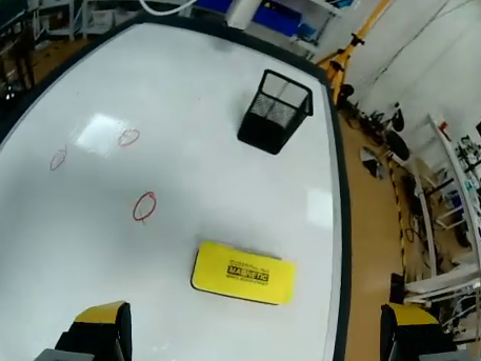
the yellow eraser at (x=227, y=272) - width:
4.7 cm
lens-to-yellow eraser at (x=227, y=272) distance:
21.5 cm
